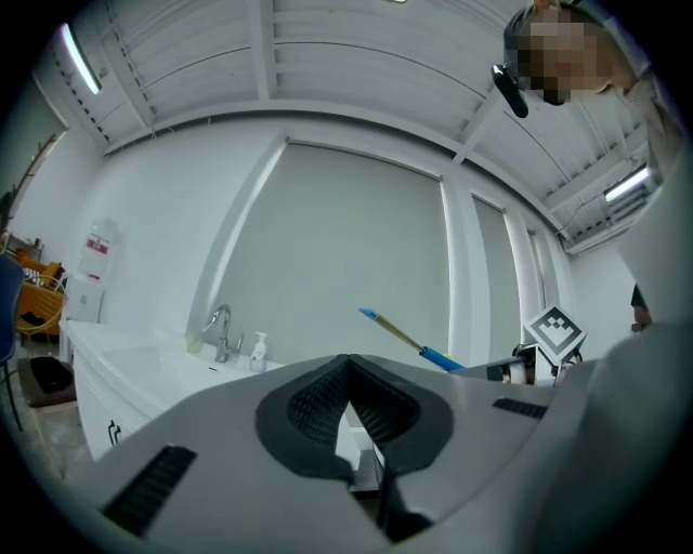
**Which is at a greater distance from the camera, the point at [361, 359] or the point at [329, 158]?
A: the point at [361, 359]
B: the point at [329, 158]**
B

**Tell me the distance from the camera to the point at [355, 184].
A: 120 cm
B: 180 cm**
A

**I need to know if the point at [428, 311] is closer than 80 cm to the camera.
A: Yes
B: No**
B

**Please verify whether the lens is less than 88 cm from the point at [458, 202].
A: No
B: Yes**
A

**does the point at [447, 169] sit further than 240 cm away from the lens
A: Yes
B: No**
B

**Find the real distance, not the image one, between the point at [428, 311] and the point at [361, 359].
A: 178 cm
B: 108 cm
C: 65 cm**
B

